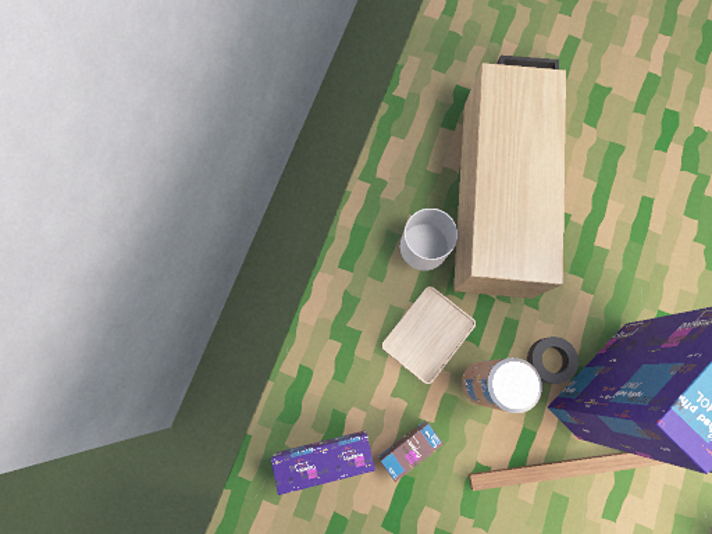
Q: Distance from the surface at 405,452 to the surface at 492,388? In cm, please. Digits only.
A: 14.3
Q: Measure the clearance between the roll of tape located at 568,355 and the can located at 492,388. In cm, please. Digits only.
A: 3.4
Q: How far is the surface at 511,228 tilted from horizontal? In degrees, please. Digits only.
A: 0
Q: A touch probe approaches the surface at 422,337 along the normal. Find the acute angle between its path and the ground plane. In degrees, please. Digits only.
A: 90
